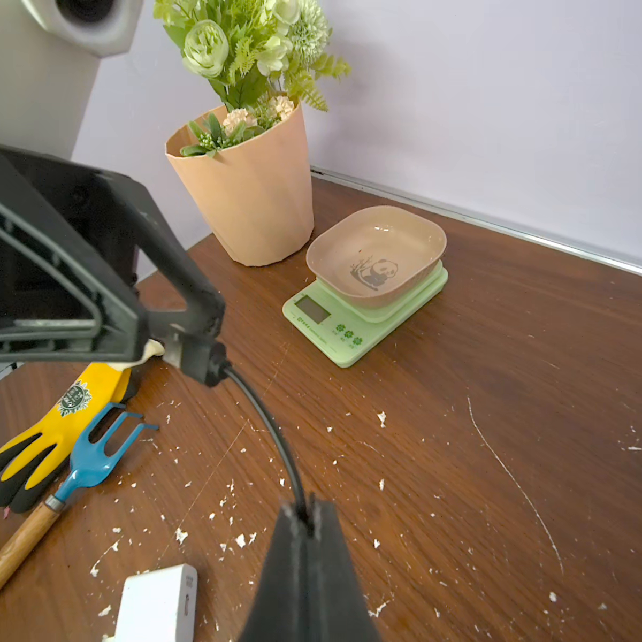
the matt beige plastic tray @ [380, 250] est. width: 13.9 cm
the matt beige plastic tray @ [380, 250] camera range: 47.8 cm
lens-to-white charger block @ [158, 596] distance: 28.3 cm
